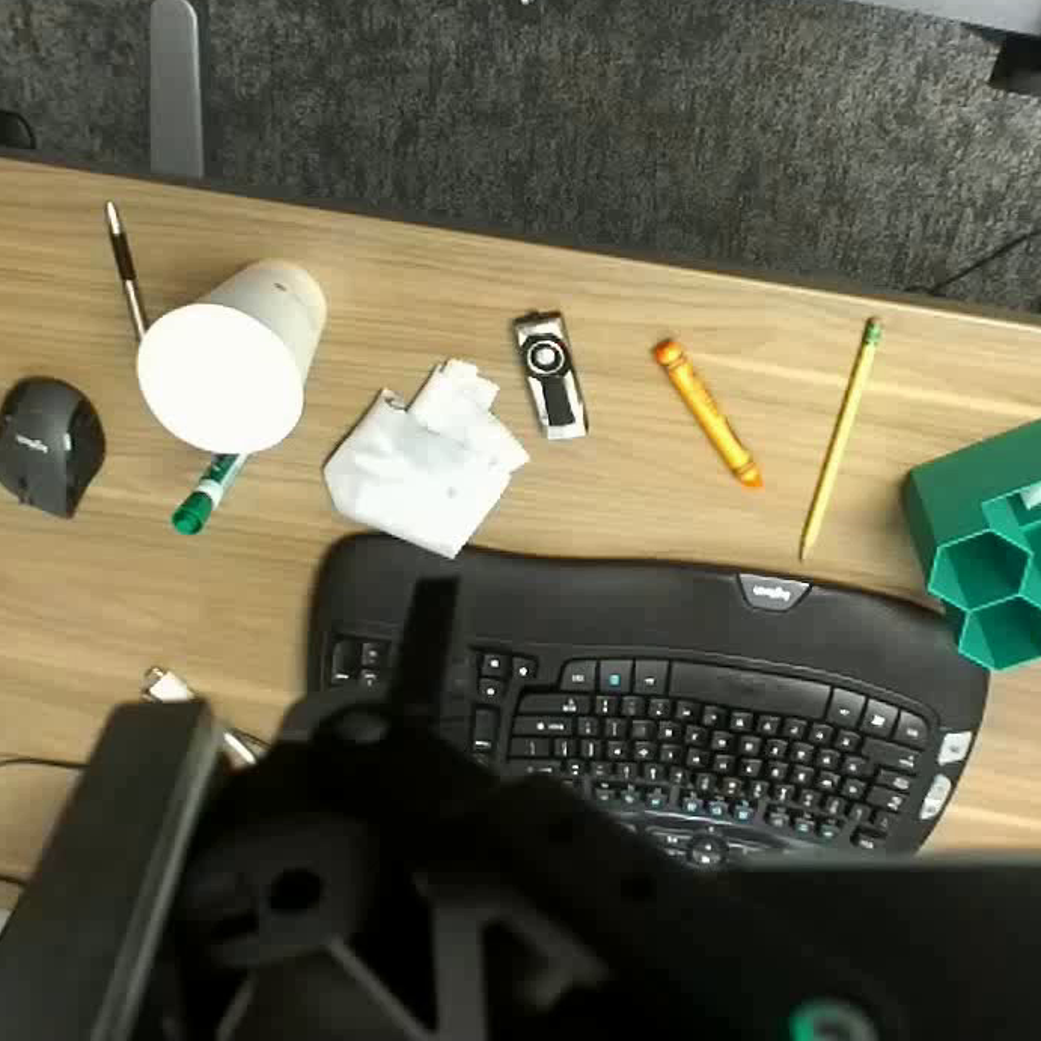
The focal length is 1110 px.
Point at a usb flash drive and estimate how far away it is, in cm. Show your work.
Location: (553, 375)
Edges: (534, 312), (565, 438)
Apparent size = √((565 - 534)² + (438 - 312)²) = 130 px
Actual size ≈ 8.2 cm
Depth = focal length × actual size / apparent size = 1110 × 8.2 / 130 = 70.0 cm
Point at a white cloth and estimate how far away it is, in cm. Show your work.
Location: (425, 461)
Edges: (369, 409), (495, 507)
Apparent size = √((495 - 369)² + (507 - 409)²) = 160 px
Actual size ≈ 10.3 cm
Depth = focal length × actual size / apparent size = 1110 × 10.3 / 160 = 71.5 cm
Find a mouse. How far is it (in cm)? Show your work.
Location: (47, 446)
Edges: (19, 499), (75, 387)
Apparent size = √((75 - 19)² + (499 - 387)²) = 125 px
Actual size ≈ 8.5 cm
Depth = focal length × actual size / apparent size = 1110 × 8.5 / 125 = 75.5 cm
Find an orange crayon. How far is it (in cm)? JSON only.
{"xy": [708, 415], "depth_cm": 67.8}
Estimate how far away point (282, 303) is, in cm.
61.5
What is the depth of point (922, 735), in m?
0.779
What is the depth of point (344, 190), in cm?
135.5
